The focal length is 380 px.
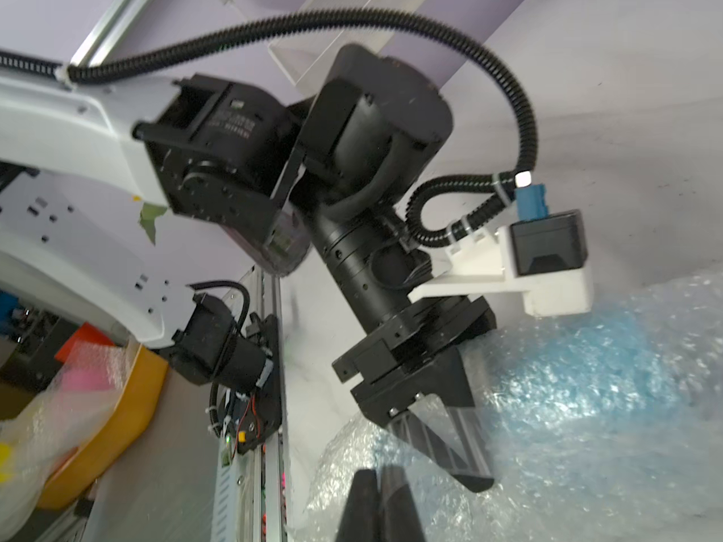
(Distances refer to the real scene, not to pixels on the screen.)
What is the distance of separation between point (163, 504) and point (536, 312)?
583 mm

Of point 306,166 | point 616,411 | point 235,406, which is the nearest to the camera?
point 616,411

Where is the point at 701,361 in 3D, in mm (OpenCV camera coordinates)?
(146, 36, 159)

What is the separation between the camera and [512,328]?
0.216 m

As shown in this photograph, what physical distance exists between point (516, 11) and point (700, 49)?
35.4 cm

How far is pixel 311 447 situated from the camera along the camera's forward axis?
398 mm

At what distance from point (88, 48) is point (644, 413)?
0.731m

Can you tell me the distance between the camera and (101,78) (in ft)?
0.694

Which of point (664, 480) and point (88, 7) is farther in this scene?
point (88, 7)

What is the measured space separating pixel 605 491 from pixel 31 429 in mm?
836

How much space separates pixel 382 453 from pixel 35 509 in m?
0.904

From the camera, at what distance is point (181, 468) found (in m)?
0.562

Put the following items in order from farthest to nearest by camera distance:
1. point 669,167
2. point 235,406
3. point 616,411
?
point 235,406 > point 669,167 > point 616,411

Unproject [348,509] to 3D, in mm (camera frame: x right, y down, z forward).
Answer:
(-3, 46, 79)

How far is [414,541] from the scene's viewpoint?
69 millimetres

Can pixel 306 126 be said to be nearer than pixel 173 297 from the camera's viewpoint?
Yes

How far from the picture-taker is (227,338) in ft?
1.610

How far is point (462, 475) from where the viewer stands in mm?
200

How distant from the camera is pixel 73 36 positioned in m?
0.554

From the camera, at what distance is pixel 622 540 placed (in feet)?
0.648

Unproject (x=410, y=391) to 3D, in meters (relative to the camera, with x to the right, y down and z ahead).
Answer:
(0.028, 0.062, 0.212)

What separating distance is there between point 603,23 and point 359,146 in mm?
438
